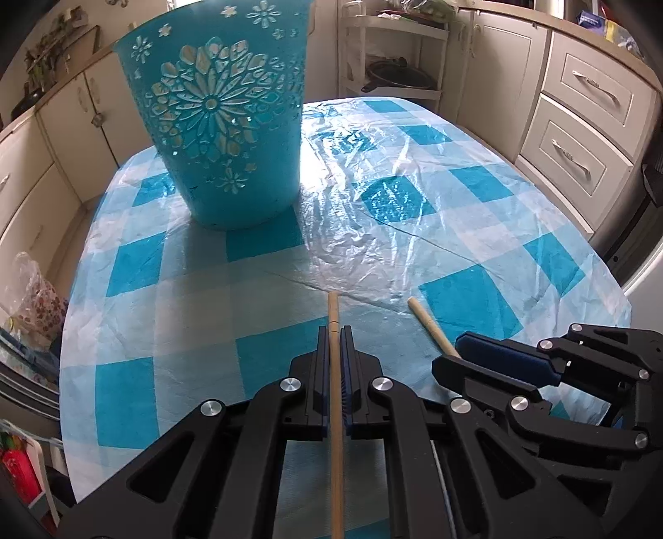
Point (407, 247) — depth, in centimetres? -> 17.1 cm
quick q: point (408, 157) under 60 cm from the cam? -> yes
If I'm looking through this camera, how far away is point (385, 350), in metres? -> 0.127 m
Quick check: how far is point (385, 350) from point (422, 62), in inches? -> 49.8 in
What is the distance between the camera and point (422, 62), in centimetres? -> 81.5 cm
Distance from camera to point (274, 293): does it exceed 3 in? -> yes
